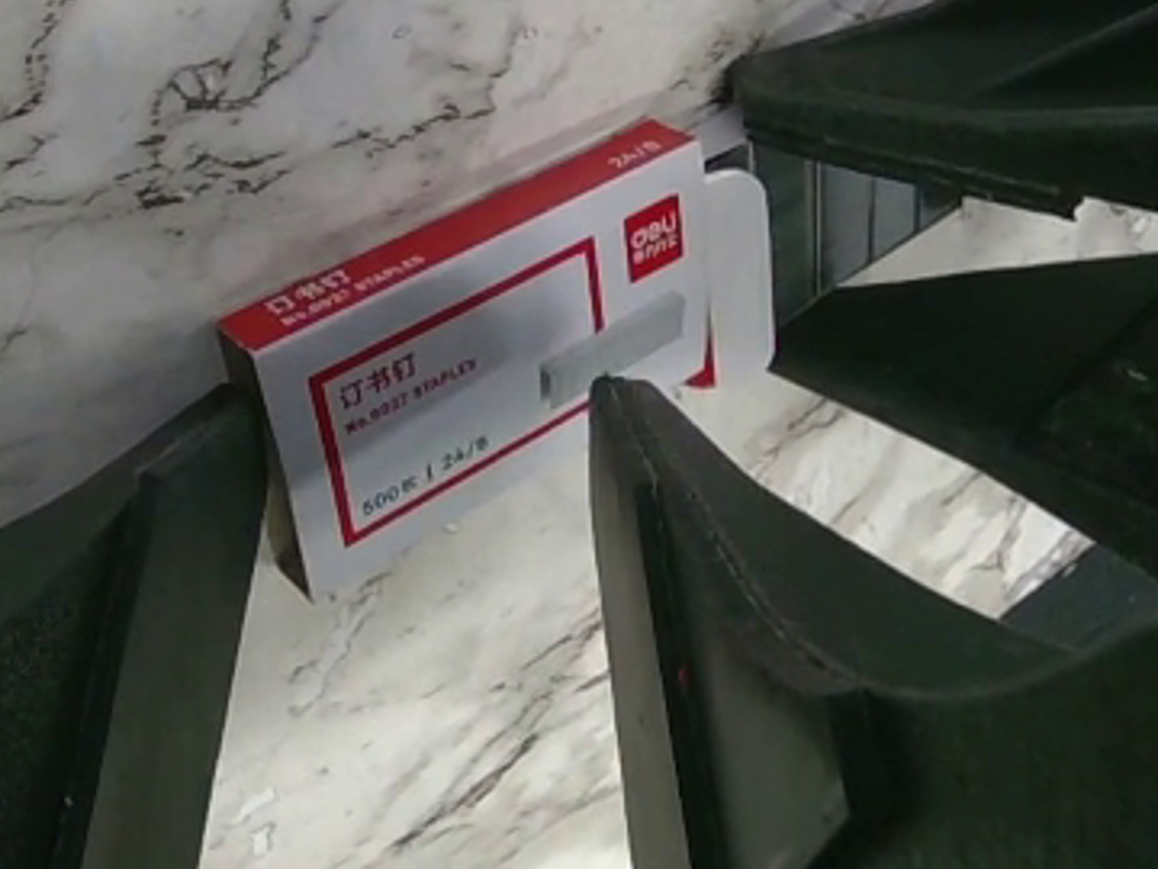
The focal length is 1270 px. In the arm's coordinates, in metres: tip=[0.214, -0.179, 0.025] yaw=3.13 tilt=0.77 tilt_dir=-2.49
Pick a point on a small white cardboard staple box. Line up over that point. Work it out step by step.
Small white cardboard staple box: pixel (474, 365)
Where the gripper would land: (406, 392)
Gap right in the picture ≈ 0.010 m
Gap up in the picture ≈ 0.001 m
Picture right, in the arm's axes = (cos(yaw), sin(yaw)) = (cos(3.13), sin(3.13)) = (-1.000, 0.012)
Picture up, in the arm's axes = (-sin(yaw), cos(yaw)) = (-0.012, -1.000)
Move = gap right × picture right + gap up × picture up = 0.010 × (-1.000, 0.012) + 0.001 × (-0.012, -1.000) = (-0.010, -0.001) m
Goal = tip + move = (0.214, -0.179) + (-0.010, -0.001) = (0.204, -0.180) m
Distance to move = √((-0.010)² + (-0.001)²) = 0.010 m
Lined up already (within 0.02 m)? 0.010 < 0.02, so yes
